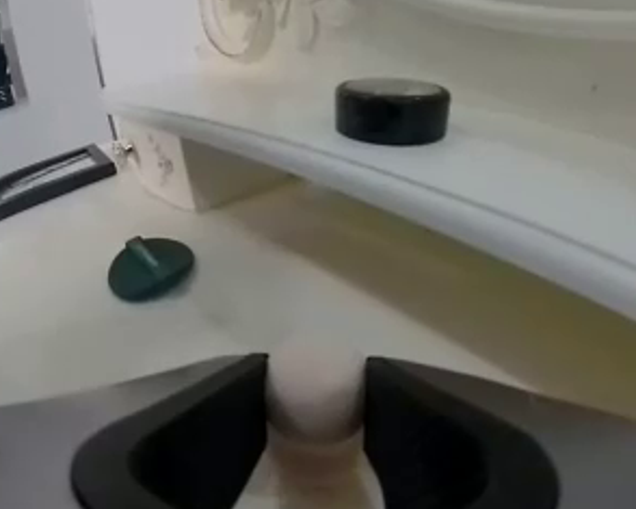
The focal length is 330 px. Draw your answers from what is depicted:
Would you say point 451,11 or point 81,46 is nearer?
point 451,11

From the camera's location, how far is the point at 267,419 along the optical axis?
0.10 m

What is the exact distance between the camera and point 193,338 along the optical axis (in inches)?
6.39

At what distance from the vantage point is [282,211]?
0.837 feet

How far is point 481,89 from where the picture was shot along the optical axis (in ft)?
0.53

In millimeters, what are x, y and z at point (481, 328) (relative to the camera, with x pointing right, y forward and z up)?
(84, 160, -40)

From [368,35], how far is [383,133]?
0.419 ft

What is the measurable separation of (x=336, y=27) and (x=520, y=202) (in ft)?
0.65

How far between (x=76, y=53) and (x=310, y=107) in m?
1.13

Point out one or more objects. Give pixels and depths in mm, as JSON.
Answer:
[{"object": "pale knob", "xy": [319, 401], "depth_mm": 104}]

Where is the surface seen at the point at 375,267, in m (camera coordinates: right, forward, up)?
(0.035, 0.202, -0.008)

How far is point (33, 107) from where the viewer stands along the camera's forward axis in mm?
764

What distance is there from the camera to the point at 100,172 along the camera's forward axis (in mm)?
316

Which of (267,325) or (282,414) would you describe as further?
(267,325)

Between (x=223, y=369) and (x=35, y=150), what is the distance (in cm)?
121.1

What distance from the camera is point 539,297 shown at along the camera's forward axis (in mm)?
170

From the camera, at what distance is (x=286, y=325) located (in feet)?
0.56
